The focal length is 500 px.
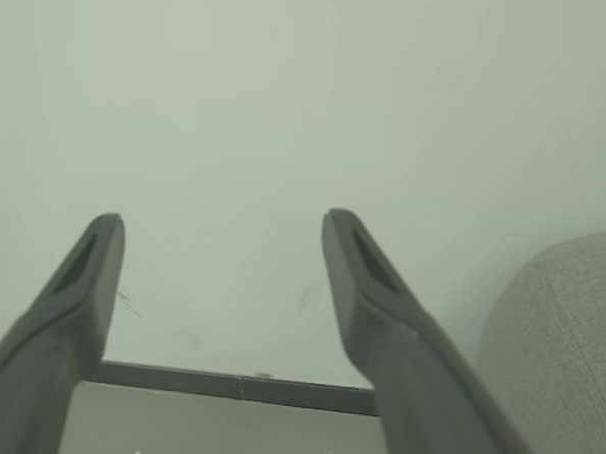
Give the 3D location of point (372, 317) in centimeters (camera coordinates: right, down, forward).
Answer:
(1.1, 1.5, 8.8)

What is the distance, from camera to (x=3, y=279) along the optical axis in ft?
2.23

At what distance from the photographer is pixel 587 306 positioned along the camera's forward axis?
1.236ft

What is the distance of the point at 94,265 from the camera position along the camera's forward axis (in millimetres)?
89

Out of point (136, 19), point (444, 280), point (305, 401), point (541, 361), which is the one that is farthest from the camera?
point (305, 401)

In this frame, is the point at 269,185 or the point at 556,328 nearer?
the point at 556,328

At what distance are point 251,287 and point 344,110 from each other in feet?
0.81

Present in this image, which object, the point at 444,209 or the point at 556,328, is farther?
the point at 444,209

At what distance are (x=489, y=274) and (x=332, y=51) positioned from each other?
0.28m

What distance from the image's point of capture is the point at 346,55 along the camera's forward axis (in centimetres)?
45.5

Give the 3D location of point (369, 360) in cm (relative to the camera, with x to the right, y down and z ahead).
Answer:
(1.1, 2.2, 8.9)

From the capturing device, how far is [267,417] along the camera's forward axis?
27.64 inches

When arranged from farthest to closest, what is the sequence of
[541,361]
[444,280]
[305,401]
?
[305,401] → [444,280] → [541,361]

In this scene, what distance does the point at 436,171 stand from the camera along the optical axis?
0.50 m

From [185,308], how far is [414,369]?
605 millimetres

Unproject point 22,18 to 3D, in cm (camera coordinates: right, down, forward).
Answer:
(-28.8, -21.9, 47.2)

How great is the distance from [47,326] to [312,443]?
0.65 m

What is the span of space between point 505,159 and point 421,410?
1.481 feet

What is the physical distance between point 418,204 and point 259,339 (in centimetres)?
27.4

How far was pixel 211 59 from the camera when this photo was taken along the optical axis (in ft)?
1.55

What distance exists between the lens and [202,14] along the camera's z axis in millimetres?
451

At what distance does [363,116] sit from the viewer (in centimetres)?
48.3

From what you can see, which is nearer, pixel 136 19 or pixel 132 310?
pixel 136 19
